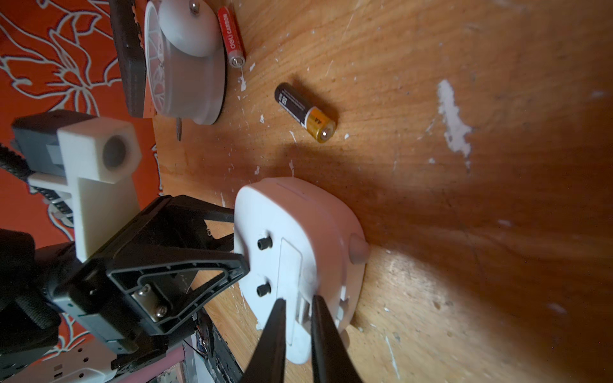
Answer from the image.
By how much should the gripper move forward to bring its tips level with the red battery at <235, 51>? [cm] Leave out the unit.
15
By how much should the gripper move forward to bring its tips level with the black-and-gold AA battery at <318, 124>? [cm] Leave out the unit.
6
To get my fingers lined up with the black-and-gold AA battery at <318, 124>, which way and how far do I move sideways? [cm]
right by 1
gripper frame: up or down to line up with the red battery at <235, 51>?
up
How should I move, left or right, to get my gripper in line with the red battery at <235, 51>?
left
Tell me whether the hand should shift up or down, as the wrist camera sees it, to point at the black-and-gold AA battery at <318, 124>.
up
